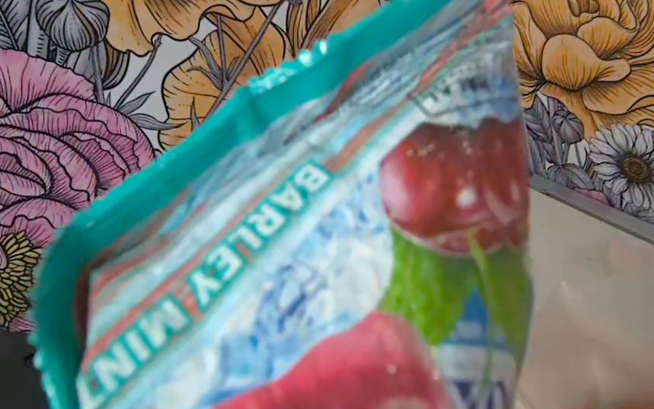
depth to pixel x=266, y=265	72 mm
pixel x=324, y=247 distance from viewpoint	72 mm
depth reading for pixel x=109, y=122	495 mm
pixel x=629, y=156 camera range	594 mm
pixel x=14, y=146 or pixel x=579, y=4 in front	Pixel x=14, y=146
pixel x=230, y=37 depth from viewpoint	518 mm
